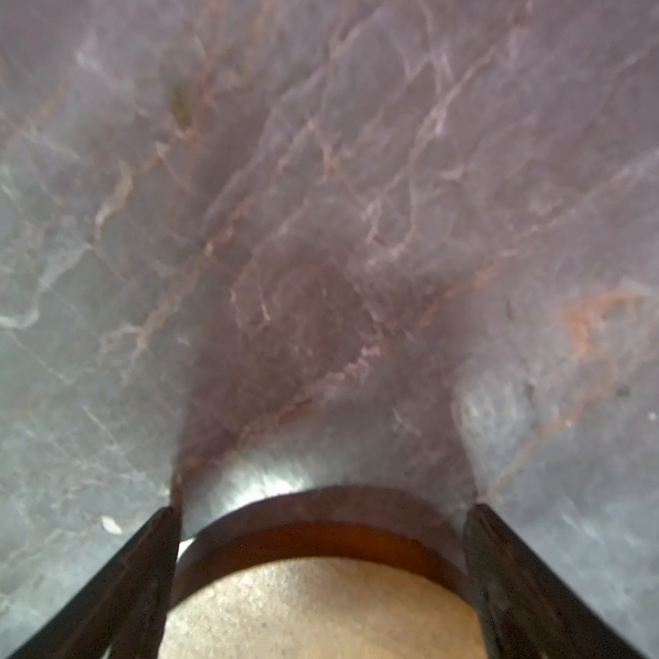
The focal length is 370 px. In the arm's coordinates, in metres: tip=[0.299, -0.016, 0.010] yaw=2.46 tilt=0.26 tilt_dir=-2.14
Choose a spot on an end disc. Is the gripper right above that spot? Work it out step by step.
End disc: at (323, 605)
Spot straight below the gripper: (314, 531)
Gap right in the picture ≈ 0.002 m
Gap up in the picture ≈ -0.017 m
Picture right, in the arm's axes = (cos(yaw), sin(yaw)) = (cos(2.46), sin(2.46)) = (-0.777, 0.630)
Picture up, in the arm's axes = (-sin(yaw), cos(yaw)) = (-0.630, -0.777)
Move = gap right × picture right + gap up × picture up = 0.002 × (-0.777, 0.630) + (-0.017) × (-0.630, -0.777) = (0.009, 0.014) m
Target = tip + move = (0.299, -0.016) + (0.009, 0.014) = (0.308, -0.002) m
Distance to move = √(0.009² + 0.014²) = 0.017 m
Lined up (within 0.02 m)? 0.017 < 0.02, so yes
